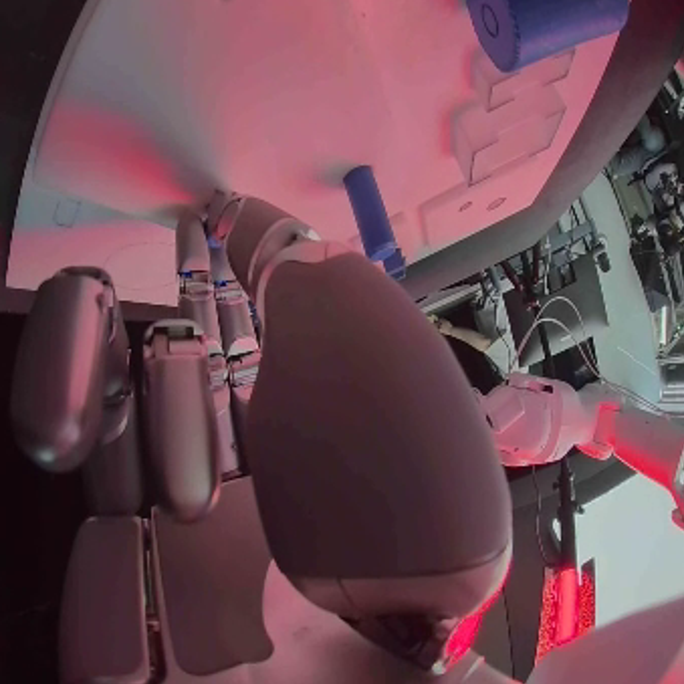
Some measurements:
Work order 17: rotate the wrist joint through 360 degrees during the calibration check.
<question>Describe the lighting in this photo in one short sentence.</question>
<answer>A strong red or pink glow tints much of the scene.</answer>
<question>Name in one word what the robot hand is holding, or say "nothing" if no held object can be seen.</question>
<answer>Nothing</answer>
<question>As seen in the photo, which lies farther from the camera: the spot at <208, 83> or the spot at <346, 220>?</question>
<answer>spot at <346, 220></answer>
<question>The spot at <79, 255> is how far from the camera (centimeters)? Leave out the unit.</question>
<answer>10.5</answer>
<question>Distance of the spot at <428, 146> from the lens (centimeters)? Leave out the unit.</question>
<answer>14.7</answer>
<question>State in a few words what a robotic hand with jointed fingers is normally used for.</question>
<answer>Grasping and handling objects</answer>
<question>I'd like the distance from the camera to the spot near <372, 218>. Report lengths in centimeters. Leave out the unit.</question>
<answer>12.5</answer>
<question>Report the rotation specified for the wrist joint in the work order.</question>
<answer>The work order specifies a rotation of 360 degrees.</answer>
